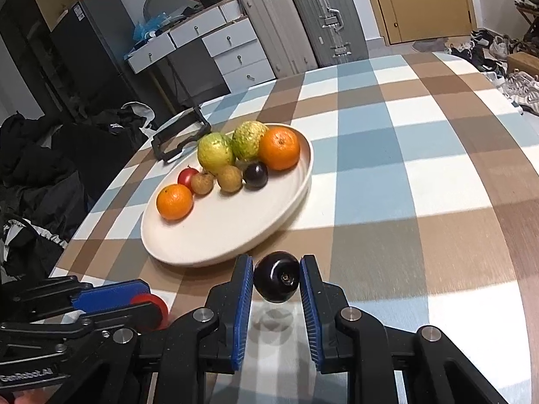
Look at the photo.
Before I do anything, I need to know how wide the orange seen at (280, 149) is.
=> About 40 millimeters.
